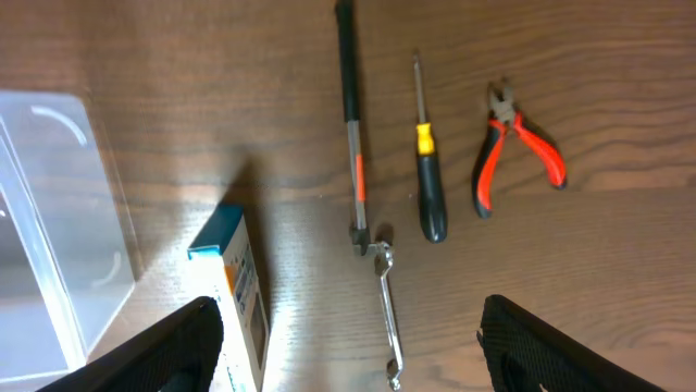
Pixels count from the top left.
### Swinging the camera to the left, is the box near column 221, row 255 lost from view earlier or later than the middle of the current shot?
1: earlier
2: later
2

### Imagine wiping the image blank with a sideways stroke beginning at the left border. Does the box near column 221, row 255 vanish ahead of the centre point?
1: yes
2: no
1

